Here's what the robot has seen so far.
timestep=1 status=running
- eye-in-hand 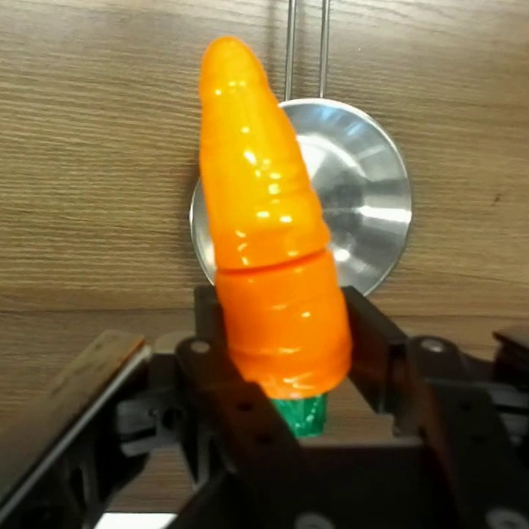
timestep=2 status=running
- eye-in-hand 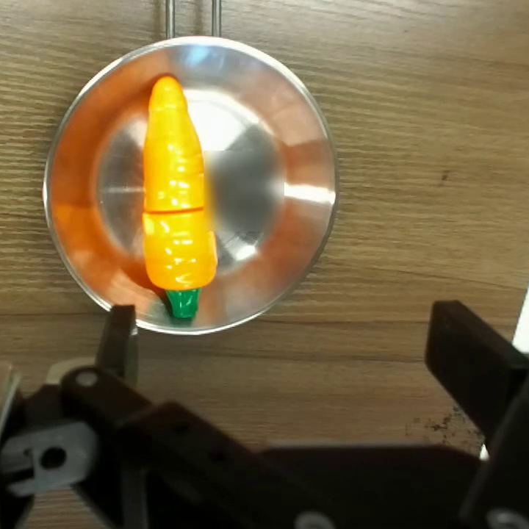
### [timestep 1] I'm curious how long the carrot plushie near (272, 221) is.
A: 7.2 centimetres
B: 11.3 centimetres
B

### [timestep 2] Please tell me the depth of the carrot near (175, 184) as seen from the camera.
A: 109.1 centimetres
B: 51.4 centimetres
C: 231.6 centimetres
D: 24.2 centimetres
D

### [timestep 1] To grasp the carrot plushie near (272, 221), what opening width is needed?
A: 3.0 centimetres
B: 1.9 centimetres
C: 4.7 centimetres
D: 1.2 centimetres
A

